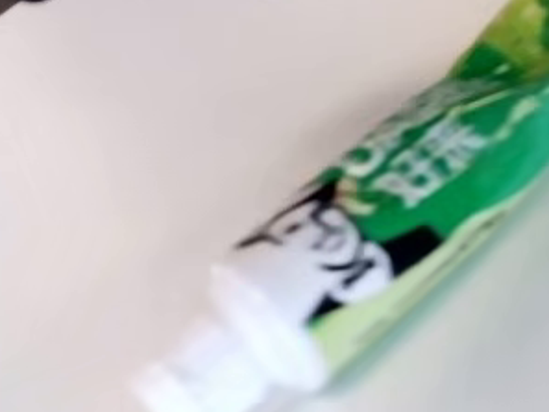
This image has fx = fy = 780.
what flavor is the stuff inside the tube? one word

Unknown

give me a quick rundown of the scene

A mostly green tube with a white cap lies diagonally on a pale, plain surface, with the cap toward the bottom of the frame. The tube has white lettering and a black-and-white figure in a hat printed on it. The image is quite blurry, and there's a small dark bit at the top left corner.

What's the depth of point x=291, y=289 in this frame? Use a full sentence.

Point x=291, y=289 appears at a camera distance of 10.7 cm.

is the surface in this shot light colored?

Yes, it's a pale off-white surface.

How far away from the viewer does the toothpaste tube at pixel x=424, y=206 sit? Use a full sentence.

Measured from the camera, the toothpaste tube at pixel x=424, y=206 is 11.3 cm away.

